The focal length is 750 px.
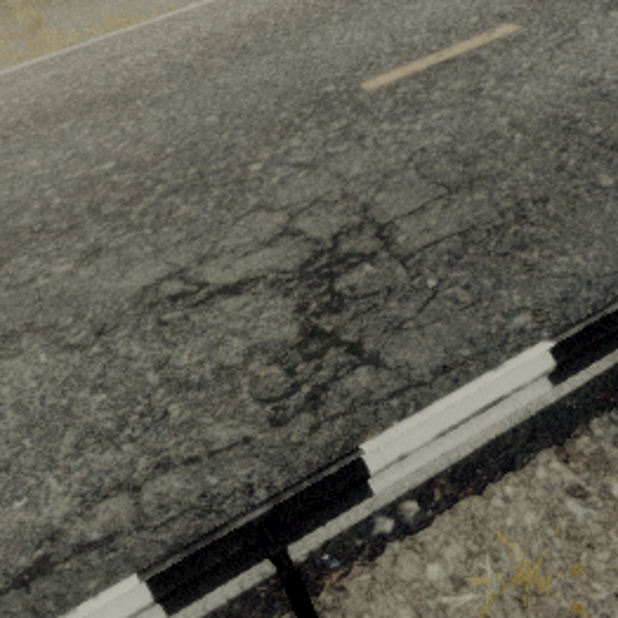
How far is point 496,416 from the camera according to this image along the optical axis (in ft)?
11.5

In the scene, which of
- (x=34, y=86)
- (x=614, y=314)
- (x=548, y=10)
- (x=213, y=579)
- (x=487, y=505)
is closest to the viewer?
(x=213, y=579)

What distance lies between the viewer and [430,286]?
4.90m

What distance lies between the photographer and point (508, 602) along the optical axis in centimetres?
350

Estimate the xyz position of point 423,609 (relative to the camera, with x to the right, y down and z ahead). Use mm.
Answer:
(562, 1443, 3558)

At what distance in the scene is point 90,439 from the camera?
4468 mm

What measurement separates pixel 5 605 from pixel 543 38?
6354mm

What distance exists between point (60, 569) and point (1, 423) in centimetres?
115

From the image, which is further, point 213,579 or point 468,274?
point 468,274

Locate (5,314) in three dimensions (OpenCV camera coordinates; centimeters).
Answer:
(-206, 5, 540)

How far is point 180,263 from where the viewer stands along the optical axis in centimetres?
549

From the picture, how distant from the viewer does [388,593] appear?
362cm

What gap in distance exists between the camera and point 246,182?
6.10m

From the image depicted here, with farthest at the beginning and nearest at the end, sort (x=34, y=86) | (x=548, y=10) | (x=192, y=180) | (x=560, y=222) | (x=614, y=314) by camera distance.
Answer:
(x=34, y=86), (x=548, y=10), (x=192, y=180), (x=560, y=222), (x=614, y=314)

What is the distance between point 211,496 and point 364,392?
1.04 m

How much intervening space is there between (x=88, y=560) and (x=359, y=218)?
293 cm

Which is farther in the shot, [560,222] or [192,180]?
[192,180]

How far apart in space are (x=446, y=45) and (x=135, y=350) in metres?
4.40

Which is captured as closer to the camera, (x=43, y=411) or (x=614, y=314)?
(x=614, y=314)

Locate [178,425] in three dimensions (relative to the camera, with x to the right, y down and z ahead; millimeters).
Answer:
(-736, 681, 4433)

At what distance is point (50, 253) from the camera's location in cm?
584

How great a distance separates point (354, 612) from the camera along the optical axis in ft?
11.8

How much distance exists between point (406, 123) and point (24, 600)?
4.51m
